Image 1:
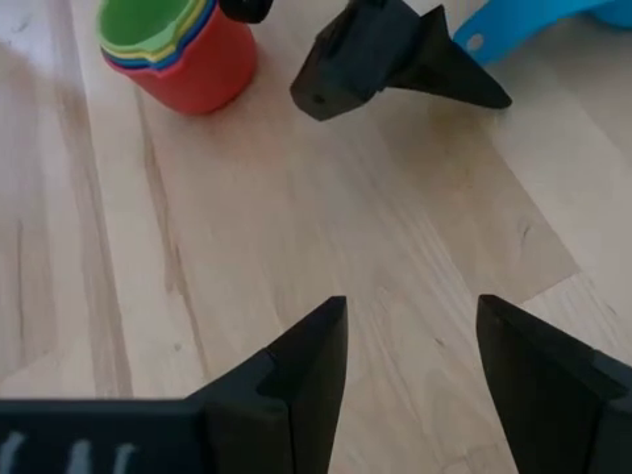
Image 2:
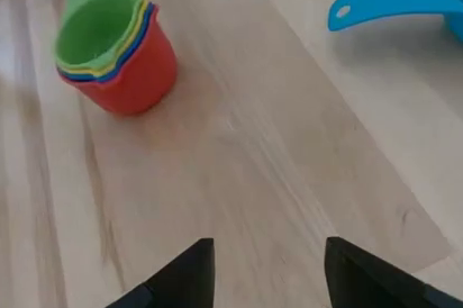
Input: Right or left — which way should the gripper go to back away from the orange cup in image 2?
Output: Right
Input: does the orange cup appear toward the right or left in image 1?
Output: Left
